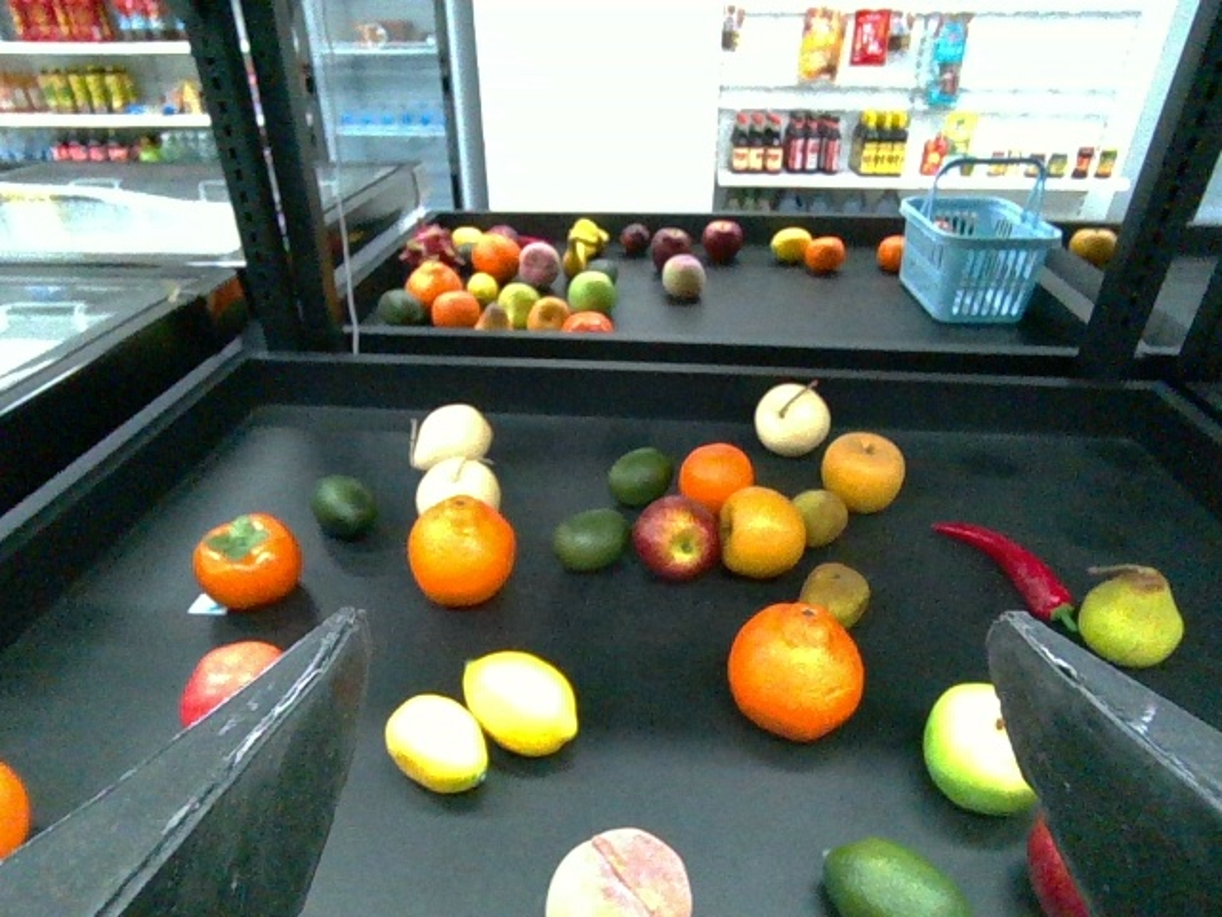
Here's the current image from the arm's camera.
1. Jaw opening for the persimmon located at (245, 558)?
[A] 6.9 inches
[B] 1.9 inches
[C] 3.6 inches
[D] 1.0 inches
C
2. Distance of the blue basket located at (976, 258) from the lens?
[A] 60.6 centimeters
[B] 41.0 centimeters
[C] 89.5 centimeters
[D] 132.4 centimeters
D
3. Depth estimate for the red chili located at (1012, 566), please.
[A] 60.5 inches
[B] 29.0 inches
B
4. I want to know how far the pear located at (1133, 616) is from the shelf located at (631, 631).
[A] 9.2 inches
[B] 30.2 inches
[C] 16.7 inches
C
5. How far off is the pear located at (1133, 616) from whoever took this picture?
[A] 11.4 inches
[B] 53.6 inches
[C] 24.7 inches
C
